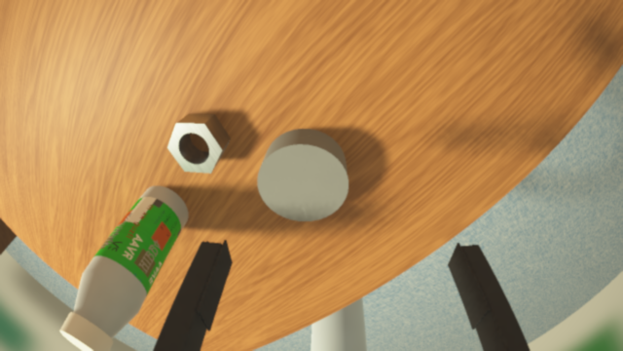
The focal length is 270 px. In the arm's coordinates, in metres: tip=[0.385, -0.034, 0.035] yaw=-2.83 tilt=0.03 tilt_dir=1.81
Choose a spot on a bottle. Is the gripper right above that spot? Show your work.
Bottle: at (125, 269)
Spot straight below the gripper: (337, 159)
Offset right in the picture ≈ -0.117 m
Offset up in the picture ≈ -0.042 m
Picture right, in the arm's axes = (cos(yaw), sin(yaw)) = (cos(-2.83), sin(-2.83)) = (-0.952, -0.307)
Picture up, in the arm's axes = (-sin(yaw), cos(yaw)) = (0.307, -0.952)
Move = offset right × picture right + offset up × picture up = -0.117 × (-0.952, -0.307) + (-0.042) × (0.307, -0.952) = (0.098, 0.076) m
Target = tip + move = (0.385, -0.034) + (0.098, 0.076) = (0.483, 0.042) m
Distance to move = √(0.098² + 0.076²) = 0.124 m
Lined up (within 0.02 m)? 0.124 ≥ 0.02, so no
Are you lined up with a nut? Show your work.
Nut: at (190, 151)
Spot straight below the gripper: (337, 159)
Offset right in the picture ≈ -0.091 m
Offset up in the picture ≈ -0.003 m
Picture right, in the arm's axes = (cos(yaw), sin(yaw)) = (cos(-2.83), sin(-2.83)) = (-0.952, -0.307)
Picture up, in the arm's axes = (-sin(yaw), cos(yaw)) = (0.307, -0.952)
Move = offset right × picture right + offset up × picture up = -0.091 × (-0.952, -0.307) + (-0.003) × (0.307, -0.952) = (0.086, 0.031) m
Target = tip + move = (0.385, -0.034) + (0.086, 0.031) = (0.471, -0.003) m
Distance to move = √(0.086² + 0.031²) = 0.091 m
Lined up (within 0.02 m)? 0.091 ≥ 0.02, so no
